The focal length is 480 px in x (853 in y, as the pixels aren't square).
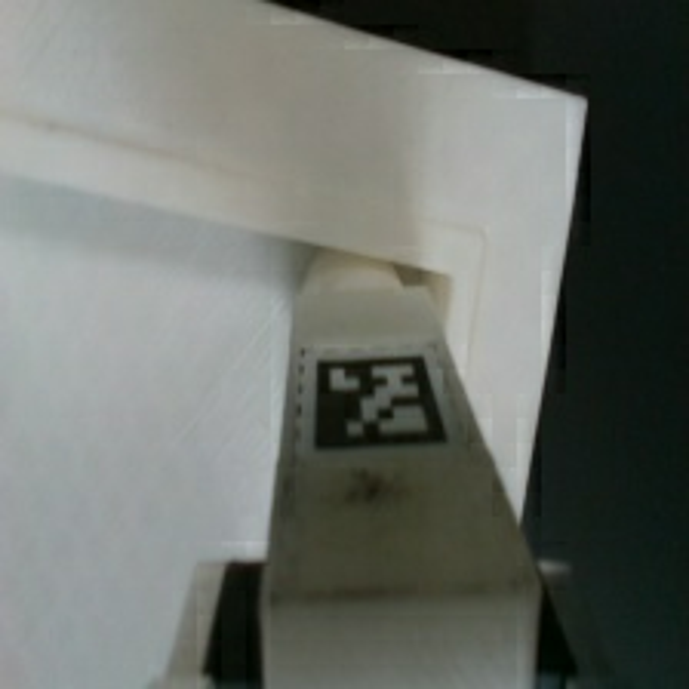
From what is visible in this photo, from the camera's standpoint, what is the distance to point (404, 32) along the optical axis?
0.129 meters

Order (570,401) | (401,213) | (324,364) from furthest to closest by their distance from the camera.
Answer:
(570,401), (401,213), (324,364)

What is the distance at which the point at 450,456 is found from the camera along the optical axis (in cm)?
7.2

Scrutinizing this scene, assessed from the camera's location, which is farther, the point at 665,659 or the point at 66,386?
the point at 665,659

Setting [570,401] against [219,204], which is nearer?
[219,204]

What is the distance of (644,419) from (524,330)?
0.229 ft

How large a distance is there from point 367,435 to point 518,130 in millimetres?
60

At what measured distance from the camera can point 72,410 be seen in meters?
0.138

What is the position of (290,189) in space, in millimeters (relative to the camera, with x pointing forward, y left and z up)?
(107, 13, 19)

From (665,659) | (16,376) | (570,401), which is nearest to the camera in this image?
(16,376)

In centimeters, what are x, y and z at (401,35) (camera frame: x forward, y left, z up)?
(12.9, -1.4, 4.5)

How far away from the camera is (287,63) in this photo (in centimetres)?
10.1

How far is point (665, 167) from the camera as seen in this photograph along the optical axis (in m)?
0.144

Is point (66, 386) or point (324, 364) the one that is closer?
point (324, 364)

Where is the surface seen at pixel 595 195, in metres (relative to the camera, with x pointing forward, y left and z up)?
(0.143, -0.072, 0.024)

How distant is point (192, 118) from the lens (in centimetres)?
10.2

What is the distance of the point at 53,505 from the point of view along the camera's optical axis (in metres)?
0.142

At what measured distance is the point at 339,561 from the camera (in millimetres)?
60

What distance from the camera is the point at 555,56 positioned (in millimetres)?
134

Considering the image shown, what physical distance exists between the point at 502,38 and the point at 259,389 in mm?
87

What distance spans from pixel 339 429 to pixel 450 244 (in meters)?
0.049

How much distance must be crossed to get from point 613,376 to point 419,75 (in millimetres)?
95

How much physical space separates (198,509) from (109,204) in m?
0.056
